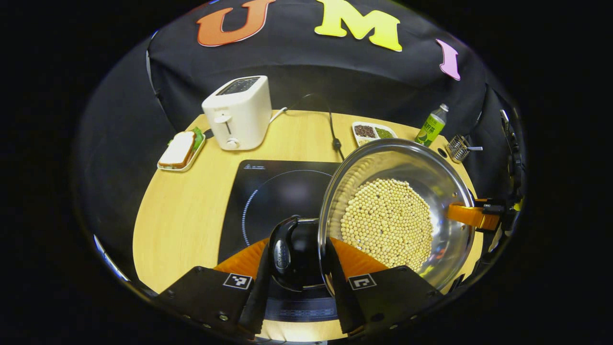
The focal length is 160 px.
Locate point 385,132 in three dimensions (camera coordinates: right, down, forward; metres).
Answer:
(0.271, -0.162, 0.451)

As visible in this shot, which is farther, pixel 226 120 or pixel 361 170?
pixel 226 120

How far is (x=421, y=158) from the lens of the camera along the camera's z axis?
0.628ft

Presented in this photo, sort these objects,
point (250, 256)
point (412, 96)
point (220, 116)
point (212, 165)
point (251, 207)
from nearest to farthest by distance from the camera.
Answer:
point (250, 256)
point (251, 207)
point (220, 116)
point (212, 165)
point (412, 96)

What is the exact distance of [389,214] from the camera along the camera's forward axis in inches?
7.65

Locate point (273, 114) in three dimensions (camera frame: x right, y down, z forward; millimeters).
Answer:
(-111, -236, 487)

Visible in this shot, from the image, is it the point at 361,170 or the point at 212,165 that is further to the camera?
the point at 212,165

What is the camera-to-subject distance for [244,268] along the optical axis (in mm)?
82

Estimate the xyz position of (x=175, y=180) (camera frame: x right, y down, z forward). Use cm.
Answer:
(-34.4, 1.9, 30.0)

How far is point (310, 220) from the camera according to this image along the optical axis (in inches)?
5.87

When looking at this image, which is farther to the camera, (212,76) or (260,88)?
(212,76)

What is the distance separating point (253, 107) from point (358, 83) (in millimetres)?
432

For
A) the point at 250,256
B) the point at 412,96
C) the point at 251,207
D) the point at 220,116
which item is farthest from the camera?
the point at 412,96

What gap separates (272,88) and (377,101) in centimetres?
42.9

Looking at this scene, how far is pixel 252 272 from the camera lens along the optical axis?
7.8cm

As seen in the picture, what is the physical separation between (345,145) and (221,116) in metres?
0.33

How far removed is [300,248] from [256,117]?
0.30 m

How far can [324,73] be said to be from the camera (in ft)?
1.43

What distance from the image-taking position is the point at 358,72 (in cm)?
42.1

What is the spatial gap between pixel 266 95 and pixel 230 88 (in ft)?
0.34

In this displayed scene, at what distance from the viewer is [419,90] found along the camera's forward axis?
0.43 m

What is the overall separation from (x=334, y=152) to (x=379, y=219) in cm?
24.6

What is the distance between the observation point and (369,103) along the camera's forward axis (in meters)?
0.54
